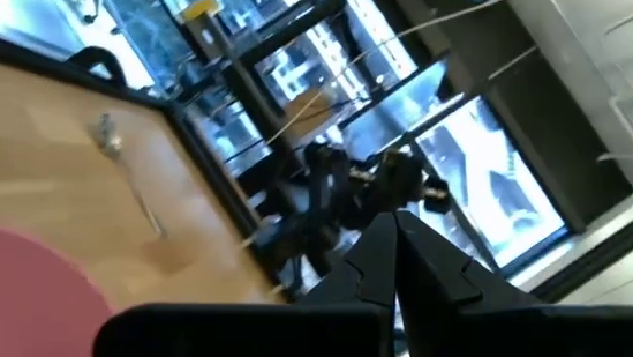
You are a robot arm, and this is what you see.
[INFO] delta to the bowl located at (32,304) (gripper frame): Left by 20 centimetres, down by 10 centimetres, forward by 8 centimetres.
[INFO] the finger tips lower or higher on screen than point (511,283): Higher.
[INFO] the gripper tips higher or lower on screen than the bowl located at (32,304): Higher.
